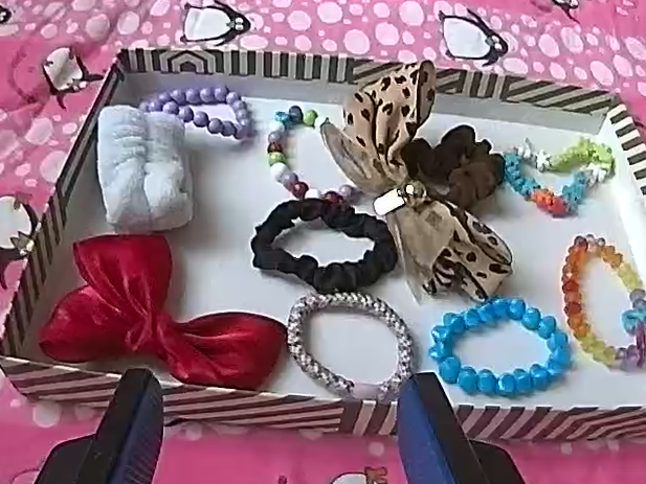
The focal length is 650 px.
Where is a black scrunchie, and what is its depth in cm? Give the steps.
Position in the image: (339, 277)
Edges: (265, 220), (392, 270)
Apparent span = √((392 − 265)² + (270 − 220)²) = 136 px
Actual span ≈ 6.9 cm
Distance from the camera = focal length × actual span / apparent span = 650 × 6.9 / 136 = 33.0 cm
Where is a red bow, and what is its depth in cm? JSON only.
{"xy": [113, 315], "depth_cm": 28.1}
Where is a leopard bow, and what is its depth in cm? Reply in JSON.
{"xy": [450, 249], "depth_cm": 31.3}
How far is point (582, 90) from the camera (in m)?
0.38
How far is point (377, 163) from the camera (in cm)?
33.6
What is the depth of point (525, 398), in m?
0.28
